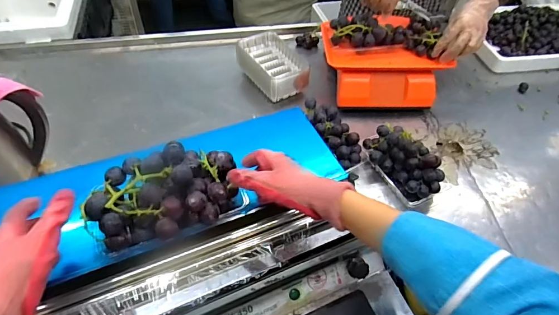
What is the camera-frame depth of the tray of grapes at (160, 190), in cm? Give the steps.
Edges: (82, 216), (236, 164)
Actual span parallel to the image plane ≈ 19.6 cm
Span in the image = sqrt((236 - 82)^2 + (216 - 164)^2) = 163 px
Focal length ≈ 370 px
Depth = focal length * actual span / span in the image = 370 * 19.6 / 163 = 44.5 cm
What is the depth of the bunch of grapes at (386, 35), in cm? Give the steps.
Edges: (328, 22), (440, 36)
Actual span parallel to the image plane ≈ 26.8 cm
Span in the image = sqrt((440 - 328)^2 + (36 - 22)^2) = 113 px
Depth = focal length * actual span / span in the image = 370 * 26.8 / 113 = 87.8 cm
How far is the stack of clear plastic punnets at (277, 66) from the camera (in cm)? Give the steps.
Edges: (248, 36), (300, 92)
Actual span parallel to the image plane ≈ 19.5 cm
Span in the image = sqrt((300 - 248)^2 + (92 - 36)^2) = 76 px
Depth = focal length * actual span / span in the image = 370 * 19.5 / 76 = 94.9 cm
